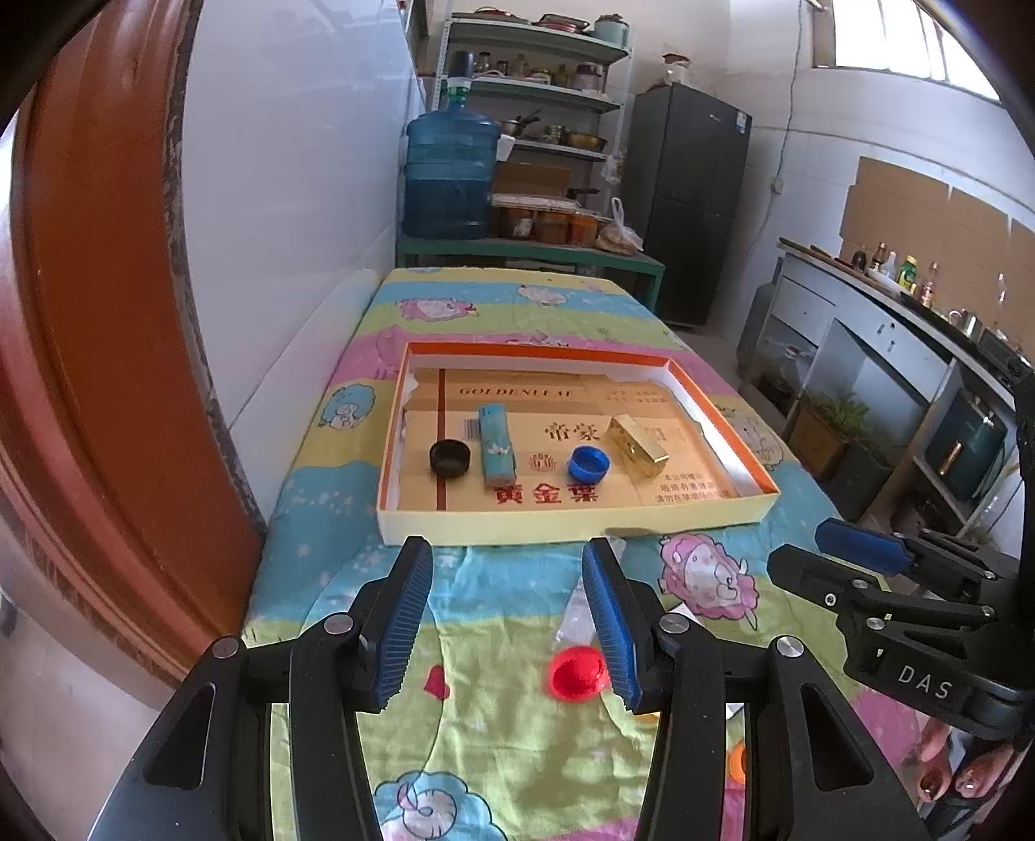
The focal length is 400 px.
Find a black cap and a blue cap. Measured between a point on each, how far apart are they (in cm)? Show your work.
Black cap: at (450, 458), depth ≈ 28.8 cm
Blue cap: at (589, 463), depth ≈ 31.1 cm
Gap in the image plane ≈ 10.6 cm
Depth gap = 31.1 - 28.8 = 2.3 cm
Straight-line distance = √(gap in the image plane² + depth gap²) = √(10.6² + 2.3²) = 10.8 cm
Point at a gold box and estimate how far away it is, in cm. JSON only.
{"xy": [638, 447], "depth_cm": 31.9}
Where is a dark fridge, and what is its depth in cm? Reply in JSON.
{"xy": [686, 207], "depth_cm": 176.0}
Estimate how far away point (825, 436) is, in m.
1.076
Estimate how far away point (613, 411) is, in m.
0.377
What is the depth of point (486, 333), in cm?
50.7
